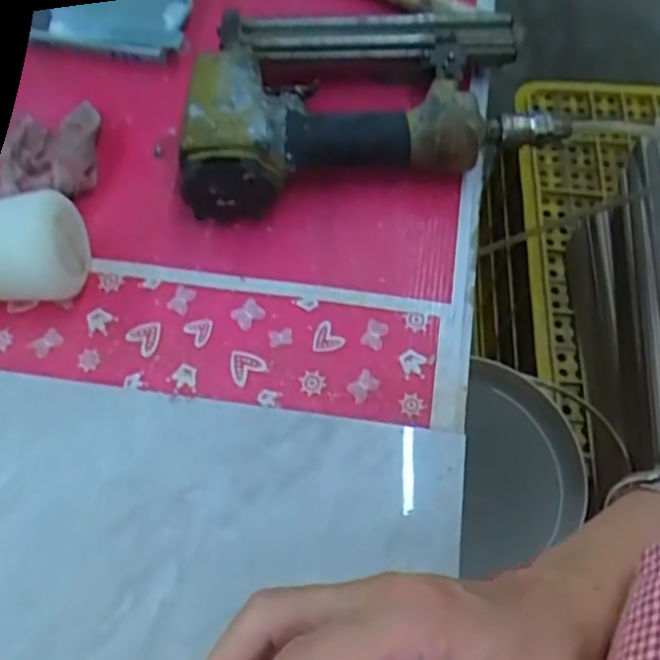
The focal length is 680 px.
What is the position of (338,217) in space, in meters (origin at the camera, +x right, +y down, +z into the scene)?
(0.006, -0.074, 0.446)

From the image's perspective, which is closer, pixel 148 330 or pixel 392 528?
pixel 392 528

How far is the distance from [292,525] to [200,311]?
0.148 meters

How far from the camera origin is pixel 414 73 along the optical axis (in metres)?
0.484

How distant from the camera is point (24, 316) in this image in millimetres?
432

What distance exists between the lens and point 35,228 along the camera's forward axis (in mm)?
393

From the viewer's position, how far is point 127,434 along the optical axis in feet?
1.255

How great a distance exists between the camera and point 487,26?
484 mm

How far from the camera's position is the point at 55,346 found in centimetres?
42.3

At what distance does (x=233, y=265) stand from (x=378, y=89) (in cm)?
17.1

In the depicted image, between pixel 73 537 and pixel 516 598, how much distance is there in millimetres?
233

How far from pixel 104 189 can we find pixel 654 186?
48.3cm

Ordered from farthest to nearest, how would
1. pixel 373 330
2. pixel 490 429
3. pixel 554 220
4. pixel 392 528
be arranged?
pixel 554 220 > pixel 490 429 > pixel 373 330 > pixel 392 528

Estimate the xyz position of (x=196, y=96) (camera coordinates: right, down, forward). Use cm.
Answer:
(-8.5, -14.9, 43.2)

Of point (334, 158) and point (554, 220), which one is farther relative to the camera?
point (554, 220)

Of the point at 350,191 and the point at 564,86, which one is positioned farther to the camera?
the point at 564,86

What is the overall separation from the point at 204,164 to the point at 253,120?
1.63 inches

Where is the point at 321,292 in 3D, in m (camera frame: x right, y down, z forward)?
(-0.006, -0.024, 0.433)

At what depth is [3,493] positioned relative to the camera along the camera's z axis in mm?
367

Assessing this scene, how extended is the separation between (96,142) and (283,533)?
311mm

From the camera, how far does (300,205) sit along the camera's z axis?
44.3 centimetres

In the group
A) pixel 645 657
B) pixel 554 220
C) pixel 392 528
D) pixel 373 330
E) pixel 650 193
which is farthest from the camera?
pixel 554 220

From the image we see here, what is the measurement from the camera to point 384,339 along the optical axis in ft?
1.381
